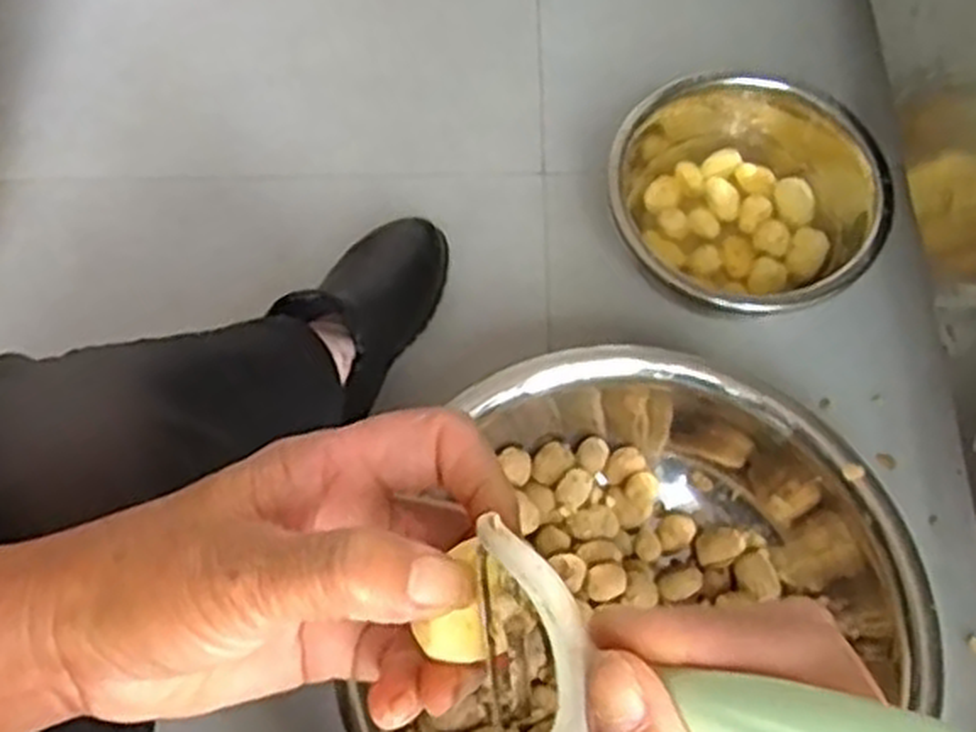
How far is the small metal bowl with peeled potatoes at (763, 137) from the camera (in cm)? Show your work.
Opposite edges: (608, 193), (894, 193)
Physical size ≈ 24.7 cm
Apparent size = 894 - 608 = 286 px
Focal length ≈ 960 px
Distance = focal length * physical size / apparent size = 960 * 24.7 / 286 = 82.9 cm
